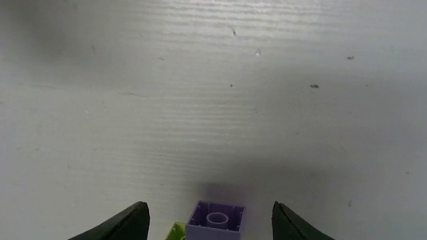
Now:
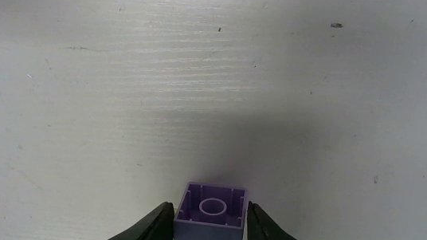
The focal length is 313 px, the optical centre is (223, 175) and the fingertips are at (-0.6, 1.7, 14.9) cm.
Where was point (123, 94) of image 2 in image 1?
[156, 128]
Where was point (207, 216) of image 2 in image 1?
[212, 224]
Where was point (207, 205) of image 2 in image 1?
[213, 217]
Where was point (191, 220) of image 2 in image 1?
[200, 225]
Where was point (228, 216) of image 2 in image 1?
[229, 226]
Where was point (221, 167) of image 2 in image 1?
[225, 189]
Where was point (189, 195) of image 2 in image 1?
[199, 209]
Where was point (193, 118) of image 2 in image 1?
[207, 149]
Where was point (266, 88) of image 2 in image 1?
[263, 128]
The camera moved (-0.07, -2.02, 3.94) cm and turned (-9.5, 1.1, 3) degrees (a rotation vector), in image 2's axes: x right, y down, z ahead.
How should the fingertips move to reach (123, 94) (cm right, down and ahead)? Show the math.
Match in image 1: (156, 128)
Lens distortion: small
Corrected for the turn = (156, 128) rotated by (9.5, -1.1, -3) degrees = (143, 77)
Shift in x = 143 - 123 = 20 px
Pixels from centre = 143 - 223 = -80 px
Depth = (focal length * move right - pixels from centre * move ahead) / shift = (313 * (-0.07) - (-80) * 3.94) / 20 = (-21.91 - (-315.2)) / 20 = 293.29 / 20 = 14.7 cm
Right of the camera = (x - centre x) * depth / focal length = (123 - 223) * 14.7 / 313 = -4.7 cm
Down from the camera = (y - centre y) * depth / focal length = (94 - 175) * 14.7 / 313 = -3.8 cm
Offset = (right, down, depth) - fingertips = (-4.7, -3.8, 14.7) - (-0.6, 1.7, 14.9) = (-4.1, -5.5, -0.2) cm
Is that point where the fingertips would close? no
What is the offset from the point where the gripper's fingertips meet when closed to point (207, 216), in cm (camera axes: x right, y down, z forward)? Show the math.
Match in image 1: (212, 224)
Lens distortion: small
Corrected for the turn = (212, 224) rotated by (9.5, -1.1, -3) degrees = (207, 172)
Shift in y = 172 - 216 = -44 px
Pixels from centre = 172 - 175 = -3 px
Depth = (focal length * move down - pixels from centre * move ahead) / shift = (313 * (-2.02) - (-3) * 3.94) / (-44) = (-632.26 - (-11.82)) / (-44) = -620.44 / (-44) = 14.1 cm
Right of the camera = (x - centre x) * depth / focal length = (207 - 223) * 14.1 / 313 = -0.7 cm
Down from the camera = (y - centre y) * depth / focal length = (216 - 175) * 14.1 / 313 = 1.8 cm
Offset = (right, down, depth) - fingertips = (-0.7, 1.8, 14.1) - (-0.6, 1.7, 14.9) = (-0.1, 0.1, -0.8) cm
Is that point where the fingertips would close? yes
